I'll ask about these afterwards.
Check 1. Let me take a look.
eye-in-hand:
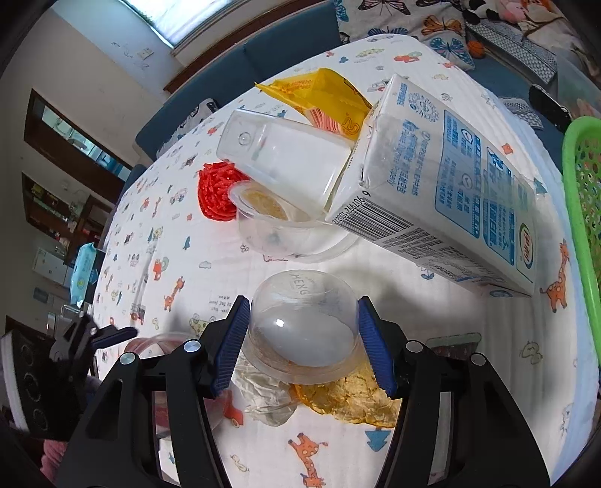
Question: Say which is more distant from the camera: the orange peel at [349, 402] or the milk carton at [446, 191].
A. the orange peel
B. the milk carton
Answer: A.

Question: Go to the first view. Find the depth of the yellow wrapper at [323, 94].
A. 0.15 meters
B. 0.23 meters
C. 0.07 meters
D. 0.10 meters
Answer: D.

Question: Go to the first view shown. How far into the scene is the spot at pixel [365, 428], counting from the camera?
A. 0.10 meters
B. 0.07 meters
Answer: A.

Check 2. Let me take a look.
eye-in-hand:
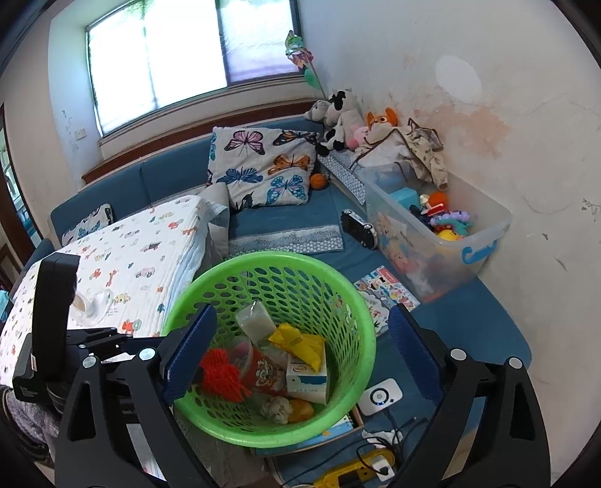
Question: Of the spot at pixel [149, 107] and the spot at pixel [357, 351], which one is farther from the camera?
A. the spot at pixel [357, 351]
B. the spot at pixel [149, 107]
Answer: B.

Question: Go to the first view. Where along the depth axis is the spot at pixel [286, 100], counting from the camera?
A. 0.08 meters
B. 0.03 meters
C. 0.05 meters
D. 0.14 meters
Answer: D.

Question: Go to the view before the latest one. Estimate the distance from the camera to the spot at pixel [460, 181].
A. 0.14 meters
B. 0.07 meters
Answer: B.

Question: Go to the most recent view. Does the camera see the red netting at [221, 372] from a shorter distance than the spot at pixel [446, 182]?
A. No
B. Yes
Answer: B.

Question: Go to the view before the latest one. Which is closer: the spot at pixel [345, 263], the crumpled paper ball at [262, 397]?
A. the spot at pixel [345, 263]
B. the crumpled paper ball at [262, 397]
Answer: B.

